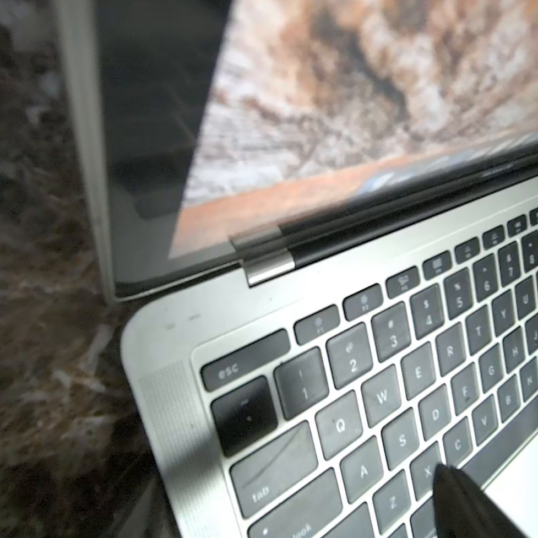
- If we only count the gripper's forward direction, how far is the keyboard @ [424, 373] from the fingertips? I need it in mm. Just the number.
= 47
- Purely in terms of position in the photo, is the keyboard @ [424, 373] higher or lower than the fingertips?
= higher
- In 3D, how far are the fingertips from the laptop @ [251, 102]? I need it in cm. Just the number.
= 8.5
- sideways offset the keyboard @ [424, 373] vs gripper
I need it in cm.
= right: 4.7
